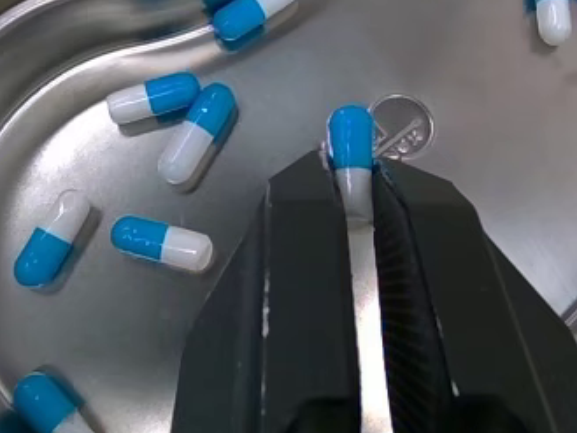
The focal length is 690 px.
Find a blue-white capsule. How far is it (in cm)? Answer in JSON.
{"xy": [176, 246], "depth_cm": 13.5}
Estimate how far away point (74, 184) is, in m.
0.144
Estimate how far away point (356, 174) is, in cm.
10.9
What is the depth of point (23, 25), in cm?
13.1
